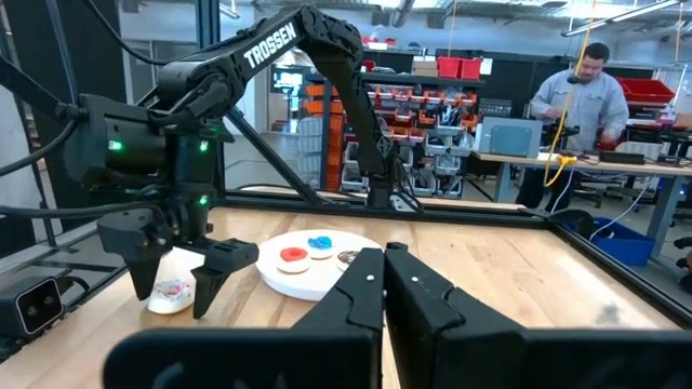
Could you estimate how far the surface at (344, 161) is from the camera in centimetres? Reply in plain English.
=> The distance between the lens and the surface at (344, 161) is 234.4 centimeters.
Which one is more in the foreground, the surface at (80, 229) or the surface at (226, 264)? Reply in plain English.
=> Comparing how far the surface at (80, 229) and the surface at (226, 264) are from the camera, the nearer is the surface at (226, 264).
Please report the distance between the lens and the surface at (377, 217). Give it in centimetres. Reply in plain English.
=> The estimated depth of the surface at (377, 217) from the camera is 72.7 centimeters.
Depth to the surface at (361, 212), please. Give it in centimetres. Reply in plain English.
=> The z-distance from the camera to the surface at (361, 212) is 72.7 centimeters.
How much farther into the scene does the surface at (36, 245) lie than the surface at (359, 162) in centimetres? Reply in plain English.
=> The camera's distance to the surface at (36, 245) is greater than its distance to the surface at (359, 162) by 128.5 centimeters.
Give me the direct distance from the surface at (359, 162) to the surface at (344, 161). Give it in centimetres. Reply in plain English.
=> The vector from the surface at (359, 162) to the surface at (344, 161) has a length of 162.5 centimeters.
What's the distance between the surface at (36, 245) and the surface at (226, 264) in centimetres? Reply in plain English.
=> Measured in 3D, the distance from the surface at (36, 245) to the surface at (226, 264) is 238.7 centimeters.
